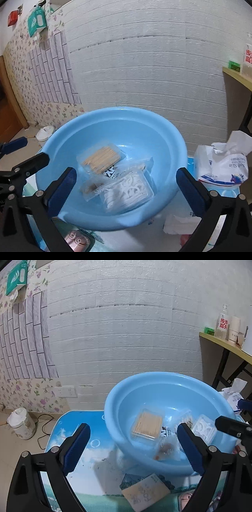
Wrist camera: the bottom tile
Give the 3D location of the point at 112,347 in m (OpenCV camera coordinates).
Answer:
(-0.078, -0.208, 0.624)

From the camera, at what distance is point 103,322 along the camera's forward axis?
1.785 ft

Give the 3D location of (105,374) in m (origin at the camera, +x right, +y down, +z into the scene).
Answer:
(-0.126, -0.072, 0.711)

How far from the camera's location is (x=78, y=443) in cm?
8.2

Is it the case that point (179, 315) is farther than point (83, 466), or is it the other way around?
point (179, 315)

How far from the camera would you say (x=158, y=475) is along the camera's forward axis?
0.528ft

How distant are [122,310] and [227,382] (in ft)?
2.312

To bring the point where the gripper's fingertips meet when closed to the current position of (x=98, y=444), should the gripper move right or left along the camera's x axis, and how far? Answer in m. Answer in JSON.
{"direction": "left", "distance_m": 0.069}

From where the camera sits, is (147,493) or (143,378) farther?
(143,378)

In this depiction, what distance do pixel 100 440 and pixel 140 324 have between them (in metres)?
0.555

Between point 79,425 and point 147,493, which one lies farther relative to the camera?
point 79,425

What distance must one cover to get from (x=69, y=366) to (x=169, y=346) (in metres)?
0.603

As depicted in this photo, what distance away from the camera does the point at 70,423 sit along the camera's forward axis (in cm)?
27.5

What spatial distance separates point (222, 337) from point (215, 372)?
30.0 centimetres

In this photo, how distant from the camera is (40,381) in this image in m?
0.725

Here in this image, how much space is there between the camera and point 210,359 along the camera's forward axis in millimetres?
649

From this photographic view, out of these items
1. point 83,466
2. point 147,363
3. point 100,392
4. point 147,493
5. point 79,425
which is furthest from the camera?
point 100,392

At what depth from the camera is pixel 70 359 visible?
2.133ft

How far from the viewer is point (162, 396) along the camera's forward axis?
30.2 centimetres

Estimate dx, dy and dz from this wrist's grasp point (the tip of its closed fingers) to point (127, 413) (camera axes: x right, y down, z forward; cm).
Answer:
(-0.6, 1.8, 12.3)

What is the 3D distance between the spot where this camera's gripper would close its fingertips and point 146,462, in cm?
4.8

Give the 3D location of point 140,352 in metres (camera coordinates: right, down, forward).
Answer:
(0.081, -0.185, 0.642)

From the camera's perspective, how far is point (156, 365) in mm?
685

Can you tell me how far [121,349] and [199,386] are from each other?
47.1cm

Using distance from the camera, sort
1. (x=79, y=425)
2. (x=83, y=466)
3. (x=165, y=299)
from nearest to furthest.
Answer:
(x=83, y=466) → (x=79, y=425) → (x=165, y=299)

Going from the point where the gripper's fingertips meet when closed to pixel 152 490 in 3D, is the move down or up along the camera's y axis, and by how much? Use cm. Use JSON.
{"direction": "down", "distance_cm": 11.7}

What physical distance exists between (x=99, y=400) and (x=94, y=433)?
0.582 meters
